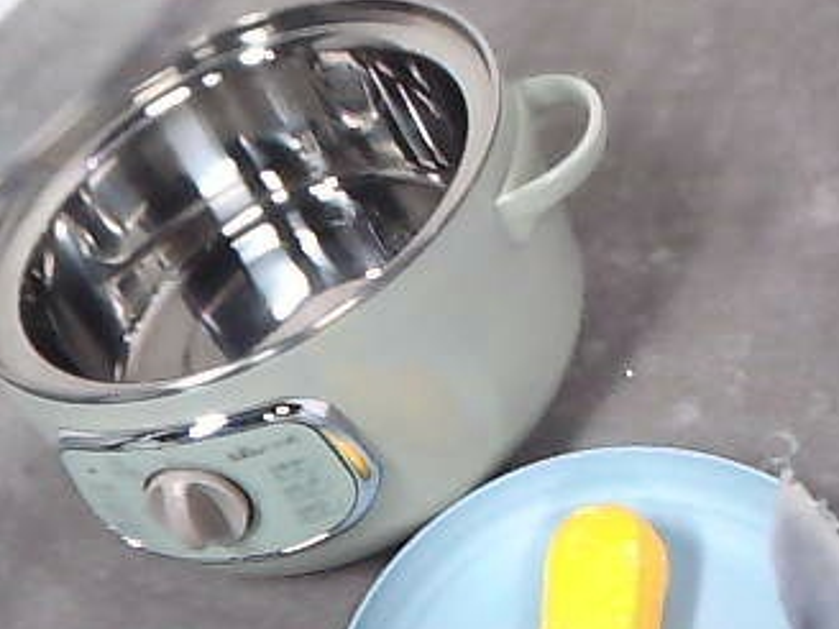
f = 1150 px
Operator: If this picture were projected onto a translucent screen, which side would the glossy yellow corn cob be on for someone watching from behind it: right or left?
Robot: left
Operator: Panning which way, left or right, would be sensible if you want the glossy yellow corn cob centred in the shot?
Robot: right
